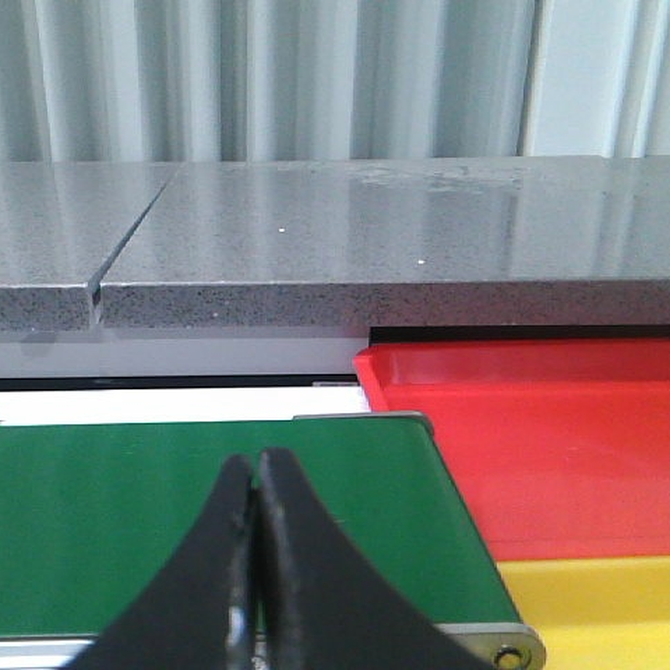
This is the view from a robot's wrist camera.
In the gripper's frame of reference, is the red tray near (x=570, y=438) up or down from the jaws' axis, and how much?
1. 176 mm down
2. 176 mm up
1. 176 mm down
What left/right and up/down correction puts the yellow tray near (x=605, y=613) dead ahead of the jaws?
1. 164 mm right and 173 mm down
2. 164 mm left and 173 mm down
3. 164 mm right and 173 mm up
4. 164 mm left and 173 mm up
1. 164 mm right and 173 mm down
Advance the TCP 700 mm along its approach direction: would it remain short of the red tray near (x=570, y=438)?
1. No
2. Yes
1. No
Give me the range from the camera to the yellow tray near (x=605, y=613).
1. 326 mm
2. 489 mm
1. 326 mm
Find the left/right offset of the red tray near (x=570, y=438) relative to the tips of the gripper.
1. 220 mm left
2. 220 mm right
2. 220 mm right
